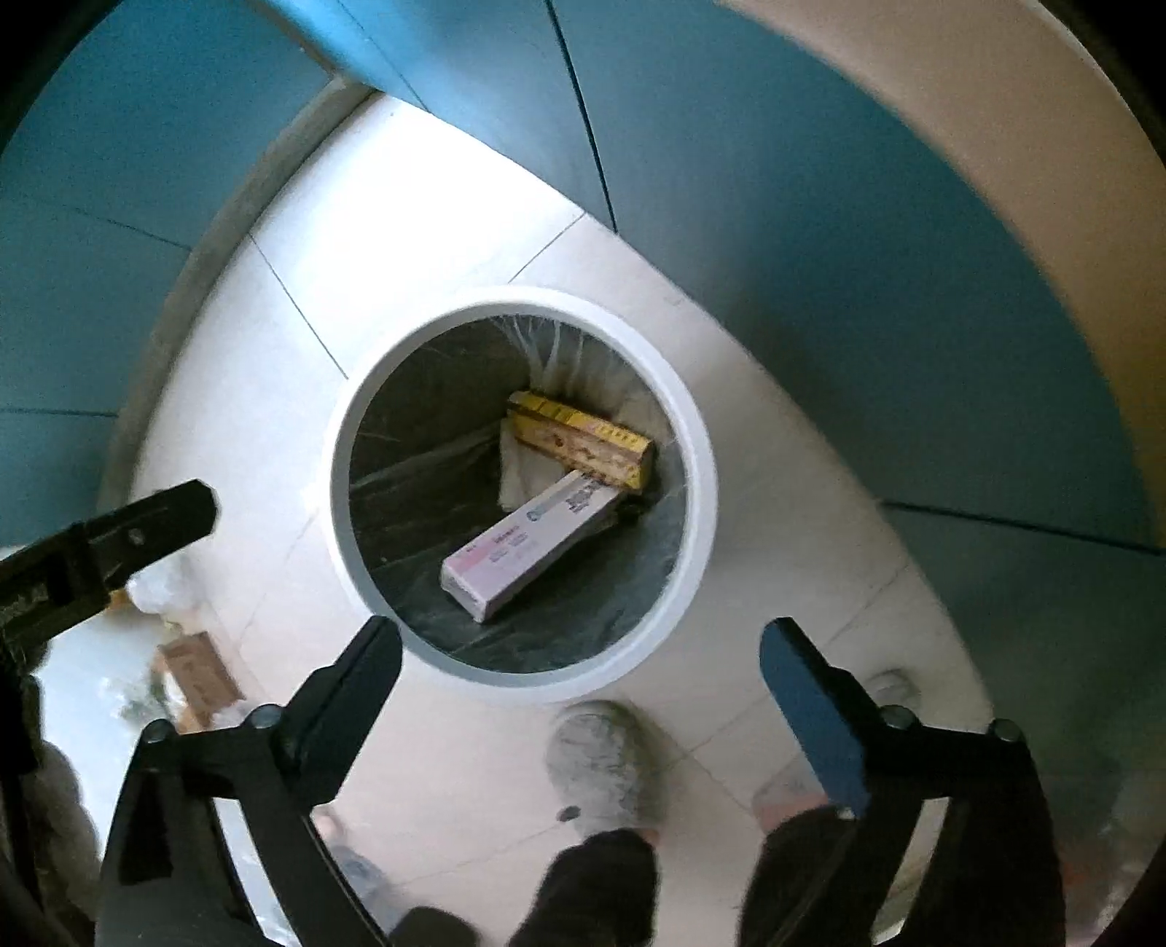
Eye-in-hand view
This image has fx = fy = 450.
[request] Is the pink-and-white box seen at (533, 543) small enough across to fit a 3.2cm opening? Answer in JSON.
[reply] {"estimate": false}
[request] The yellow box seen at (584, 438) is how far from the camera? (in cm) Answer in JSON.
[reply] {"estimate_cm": 32.7}
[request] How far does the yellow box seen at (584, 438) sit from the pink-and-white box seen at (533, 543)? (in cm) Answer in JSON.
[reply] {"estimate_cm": 8.5}
